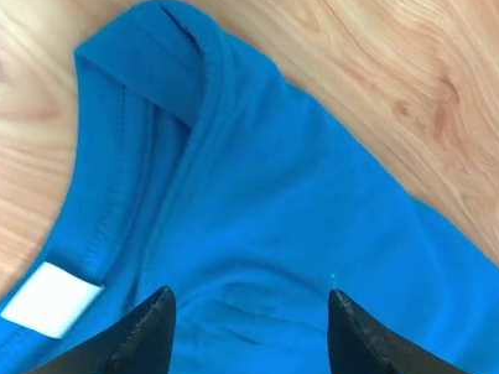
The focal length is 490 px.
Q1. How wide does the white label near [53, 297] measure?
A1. approx. 0.023 m

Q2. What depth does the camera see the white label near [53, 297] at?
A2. approx. 0.165 m

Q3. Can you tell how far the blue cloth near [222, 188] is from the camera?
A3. approx. 0.164 m

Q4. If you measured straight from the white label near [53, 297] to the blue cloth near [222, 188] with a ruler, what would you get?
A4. approx. 0.069 m

